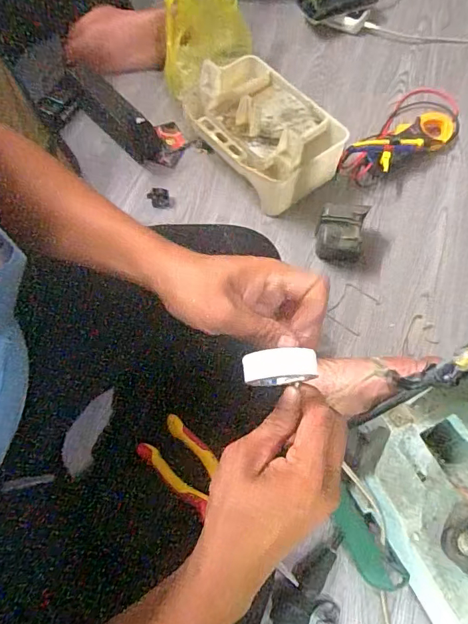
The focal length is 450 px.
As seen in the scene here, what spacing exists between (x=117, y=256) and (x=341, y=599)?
434 millimetres

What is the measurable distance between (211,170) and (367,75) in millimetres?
378

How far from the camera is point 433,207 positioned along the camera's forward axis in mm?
734

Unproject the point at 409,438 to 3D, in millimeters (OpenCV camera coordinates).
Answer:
(189, 135, 487)

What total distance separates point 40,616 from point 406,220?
681 millimetres

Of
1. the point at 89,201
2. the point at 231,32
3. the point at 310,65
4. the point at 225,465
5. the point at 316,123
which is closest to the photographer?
the point at 225,465

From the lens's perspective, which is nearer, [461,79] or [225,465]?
[225,465]

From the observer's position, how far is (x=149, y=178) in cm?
76.7

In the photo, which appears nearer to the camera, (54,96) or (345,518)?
(345,518)

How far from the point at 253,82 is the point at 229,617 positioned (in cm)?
73.9

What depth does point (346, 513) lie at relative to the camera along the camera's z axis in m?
0.53

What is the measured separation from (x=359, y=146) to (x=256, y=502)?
62.0cm

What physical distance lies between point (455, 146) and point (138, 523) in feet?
2.49

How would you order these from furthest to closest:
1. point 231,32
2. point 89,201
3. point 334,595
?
point 231,32 > point 334,595 > point 89,201

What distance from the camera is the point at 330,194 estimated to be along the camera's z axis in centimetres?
73.7

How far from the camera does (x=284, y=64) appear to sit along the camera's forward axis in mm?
872

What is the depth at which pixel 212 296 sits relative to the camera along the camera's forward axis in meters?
0.33

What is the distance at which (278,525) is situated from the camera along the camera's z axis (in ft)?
0.90

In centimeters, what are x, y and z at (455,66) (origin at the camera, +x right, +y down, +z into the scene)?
(42.5, -47.0, 87.1)

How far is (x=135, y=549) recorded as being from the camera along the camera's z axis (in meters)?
0.43

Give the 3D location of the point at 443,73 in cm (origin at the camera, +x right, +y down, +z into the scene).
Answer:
(39.8, -45.4, 86.5)

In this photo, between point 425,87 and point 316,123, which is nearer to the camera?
point 316,123

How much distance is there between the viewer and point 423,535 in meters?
0.45
